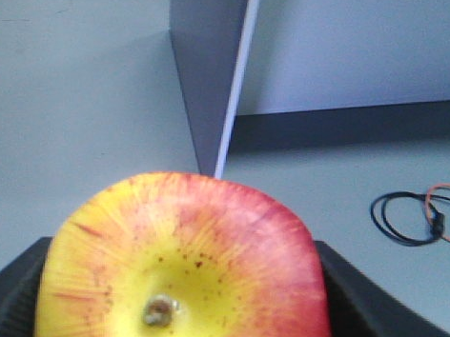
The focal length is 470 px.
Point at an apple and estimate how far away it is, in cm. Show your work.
Position in the image: (181, 289)
Endpoints: (40, 285), (323, 285)
Size in pixels = 323 - 40 = 283 px
Real size: about 5.8 cm
Depth = focal length * real size / size in pixels = 470 * 5.8 / 283 = 9.6 cm
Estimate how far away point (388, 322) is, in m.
0.09
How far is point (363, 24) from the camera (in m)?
1.34
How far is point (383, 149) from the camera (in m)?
1.53
